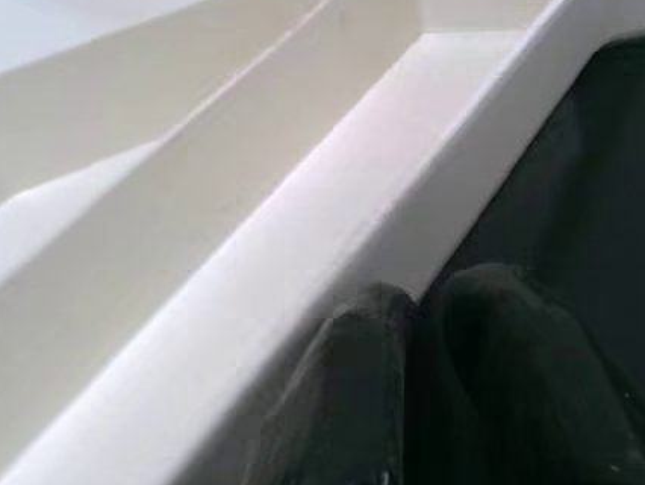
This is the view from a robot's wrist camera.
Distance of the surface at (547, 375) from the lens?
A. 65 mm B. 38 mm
A.
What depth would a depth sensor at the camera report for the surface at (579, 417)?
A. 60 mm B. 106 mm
A.
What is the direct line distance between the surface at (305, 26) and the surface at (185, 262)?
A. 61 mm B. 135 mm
A.
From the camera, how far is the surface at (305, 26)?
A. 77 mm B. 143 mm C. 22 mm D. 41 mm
B.
